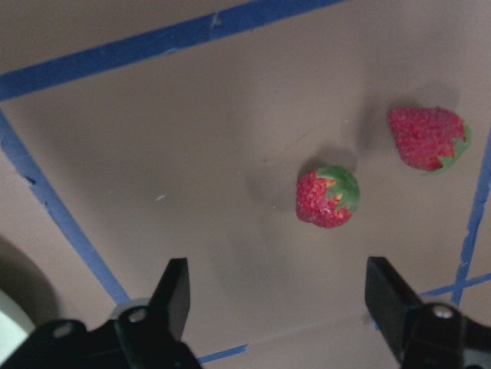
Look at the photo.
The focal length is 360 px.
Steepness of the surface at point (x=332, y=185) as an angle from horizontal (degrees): 51
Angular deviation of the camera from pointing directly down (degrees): 37
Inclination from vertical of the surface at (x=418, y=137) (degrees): 36
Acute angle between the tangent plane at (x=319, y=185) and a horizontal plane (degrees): 60
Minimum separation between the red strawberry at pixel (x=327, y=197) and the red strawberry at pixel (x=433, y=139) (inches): 1.0
